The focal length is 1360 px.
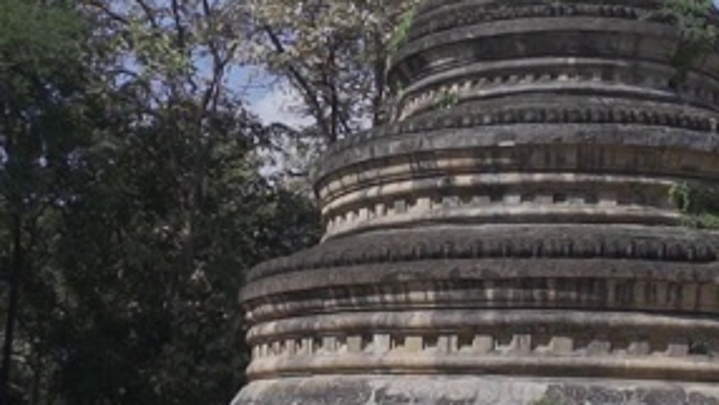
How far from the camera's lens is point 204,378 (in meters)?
31.8

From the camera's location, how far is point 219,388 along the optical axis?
31.8 m

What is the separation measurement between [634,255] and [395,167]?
4515mm

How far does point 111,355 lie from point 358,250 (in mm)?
16231

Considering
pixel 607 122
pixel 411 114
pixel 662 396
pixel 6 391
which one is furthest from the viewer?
pixel 6 391

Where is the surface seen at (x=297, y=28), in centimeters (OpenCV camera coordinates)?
(-148, -417, 3252)

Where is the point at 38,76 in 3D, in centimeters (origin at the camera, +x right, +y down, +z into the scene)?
(-678, -267, 2880)

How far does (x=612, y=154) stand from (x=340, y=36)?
614 inches

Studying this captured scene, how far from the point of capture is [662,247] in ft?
51.2

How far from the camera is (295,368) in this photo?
58.2ft

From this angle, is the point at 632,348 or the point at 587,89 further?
the point at 587,89

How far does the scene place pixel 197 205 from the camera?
33.6m

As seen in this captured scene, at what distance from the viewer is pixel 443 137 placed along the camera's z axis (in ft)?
60.8

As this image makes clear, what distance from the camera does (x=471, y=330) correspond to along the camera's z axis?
15824 millimetres

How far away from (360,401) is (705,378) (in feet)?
13.1

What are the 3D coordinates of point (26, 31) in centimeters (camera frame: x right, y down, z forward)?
(-699, -360, 2854)

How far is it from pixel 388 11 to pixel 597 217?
598 inches

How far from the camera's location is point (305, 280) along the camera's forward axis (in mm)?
17457

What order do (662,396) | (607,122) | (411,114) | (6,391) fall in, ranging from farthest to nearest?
(6,391), (411,114), (607,122), (662,396)

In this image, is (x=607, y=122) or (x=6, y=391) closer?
(x=607, y=122)

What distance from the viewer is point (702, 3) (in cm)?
2074

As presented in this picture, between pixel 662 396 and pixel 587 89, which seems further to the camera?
pixel 587 89

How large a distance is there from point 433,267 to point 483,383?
149 centimetres
